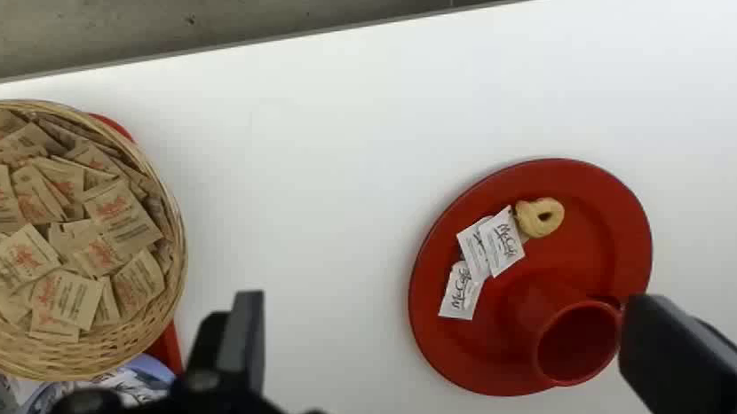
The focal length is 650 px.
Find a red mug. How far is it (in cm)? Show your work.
Pixel: (578, 345)
Opposite edges: (534, 373), (578, 290)
Span in the image = sqrt((578 - 534)^2 + (373 - 290)^2) = 94 px
Real span: about 9.6 cm
Distance = focal length * real span / span in the image = 650 * 9.6 / 94 = 66.4 cm
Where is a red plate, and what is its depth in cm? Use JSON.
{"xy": [600, 221], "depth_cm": 65.7}
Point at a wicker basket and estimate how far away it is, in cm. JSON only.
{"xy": [166, 282], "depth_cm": 51.2}
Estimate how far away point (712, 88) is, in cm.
63.5
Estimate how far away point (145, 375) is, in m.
0.511
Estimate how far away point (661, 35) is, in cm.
60.9
